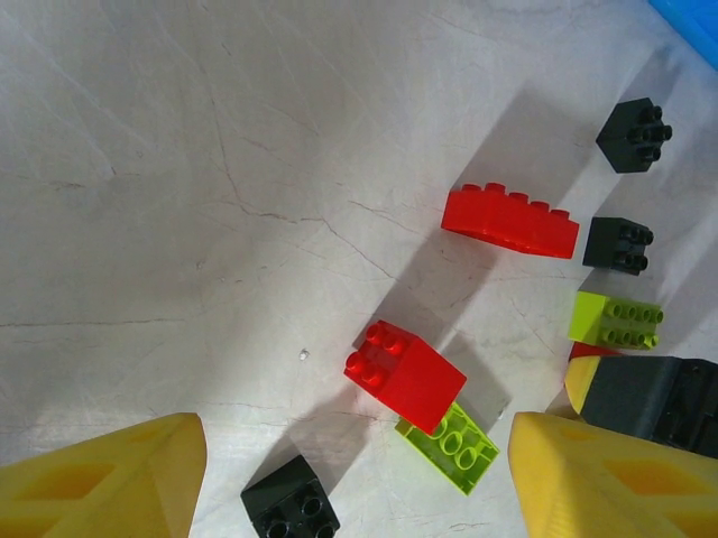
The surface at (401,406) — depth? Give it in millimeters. 187mm
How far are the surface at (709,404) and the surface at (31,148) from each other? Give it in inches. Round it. 12in
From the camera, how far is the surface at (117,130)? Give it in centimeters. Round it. 15cm
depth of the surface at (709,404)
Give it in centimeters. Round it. 20cm
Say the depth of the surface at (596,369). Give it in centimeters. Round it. 25cm
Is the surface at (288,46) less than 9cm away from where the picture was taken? No
